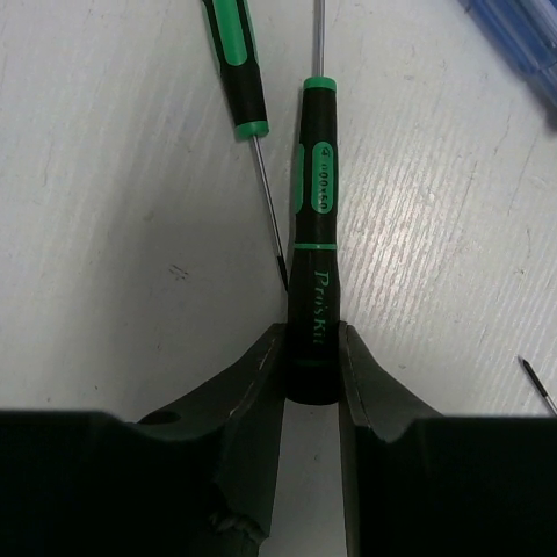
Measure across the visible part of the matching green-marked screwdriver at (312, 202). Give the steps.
Physical span ≈ 1.3 cm
Edges: (295, 202), (336, 202)
Span in pixels = 336 − 295 = 41 px
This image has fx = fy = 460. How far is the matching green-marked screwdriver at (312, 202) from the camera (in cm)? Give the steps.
Distance from the camera = focal length × physical span / span in pixels = 460 × 1.3 / 41 = 14.6 cm
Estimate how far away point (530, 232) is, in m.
0.154
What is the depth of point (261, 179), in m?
0.145
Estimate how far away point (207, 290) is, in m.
0.148
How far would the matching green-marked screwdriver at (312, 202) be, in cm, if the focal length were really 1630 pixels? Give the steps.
Distance from the camera = focal length × physical span / span in pixels = 1630 × 1.3 / 41 = 51.7 cm
